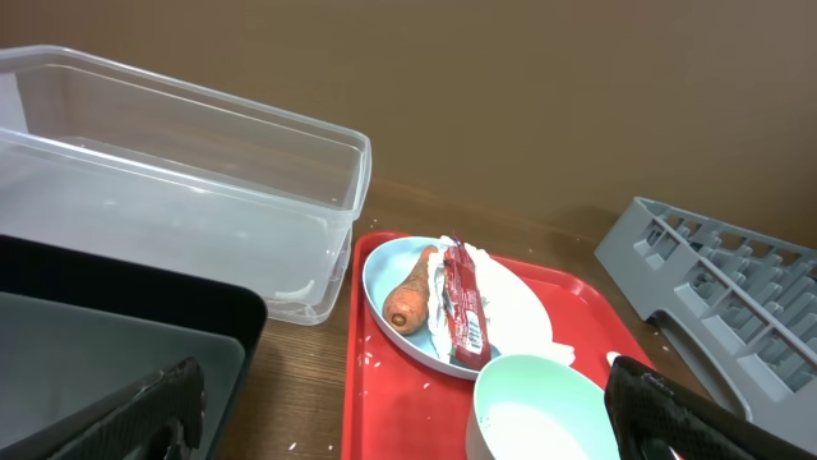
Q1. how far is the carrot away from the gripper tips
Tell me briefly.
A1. The carrot lies roughly 24 cm from the fingertips.

